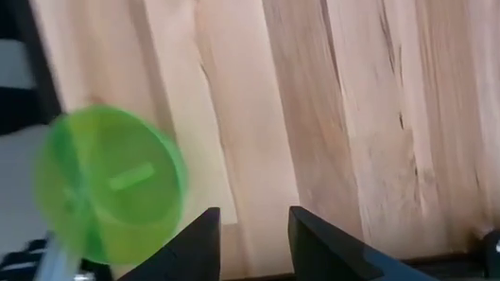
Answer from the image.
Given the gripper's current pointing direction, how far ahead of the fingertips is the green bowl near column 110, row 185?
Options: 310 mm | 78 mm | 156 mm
156 mm
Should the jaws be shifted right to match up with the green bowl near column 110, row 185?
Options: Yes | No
No
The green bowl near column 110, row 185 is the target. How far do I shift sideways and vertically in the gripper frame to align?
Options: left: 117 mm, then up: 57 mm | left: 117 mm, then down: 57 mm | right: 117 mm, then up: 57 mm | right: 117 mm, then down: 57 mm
left: 117 mm, then down: 57 mm
